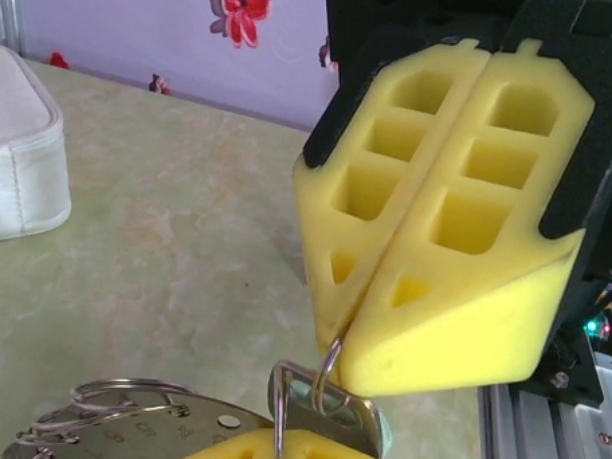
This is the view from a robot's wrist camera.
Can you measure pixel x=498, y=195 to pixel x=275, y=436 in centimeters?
Measured point to point, pixel x=498, y=195 and pixel x=275, y=436 are 5.2 centimeters apart.

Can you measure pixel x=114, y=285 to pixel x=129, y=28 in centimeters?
Measured point to point, pixel x=114, y=285 and pixel x=129, y=28 are 50.4 centimeters apart.

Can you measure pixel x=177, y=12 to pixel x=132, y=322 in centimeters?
Measured point to point, pixel x=177, y=12 and pixel x=132, y=322 are 52.2 centimeters apart.

